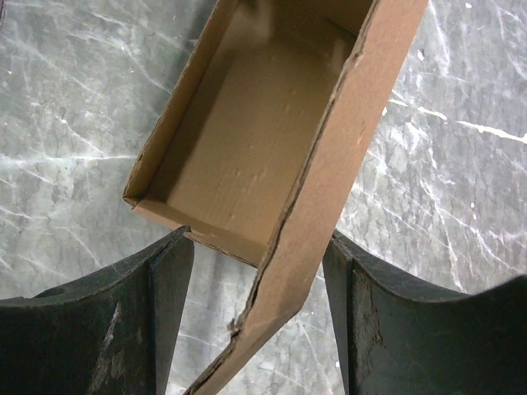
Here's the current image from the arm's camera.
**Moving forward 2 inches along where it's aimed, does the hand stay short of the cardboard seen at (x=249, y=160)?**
Yep.

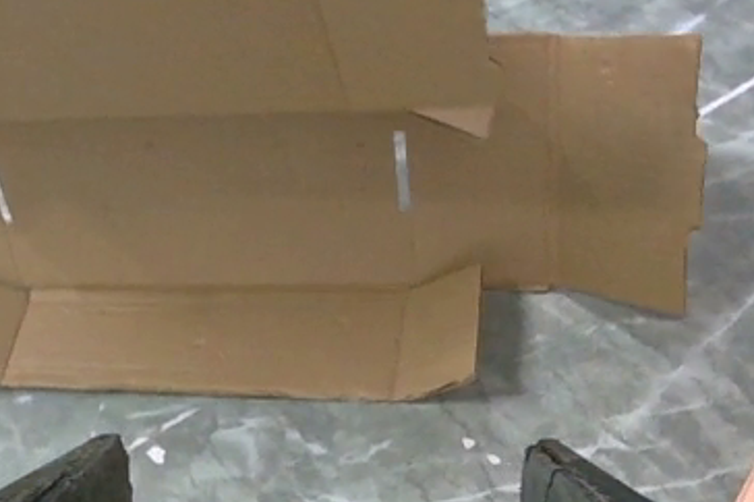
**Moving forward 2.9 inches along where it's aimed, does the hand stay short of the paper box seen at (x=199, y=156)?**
Yep.

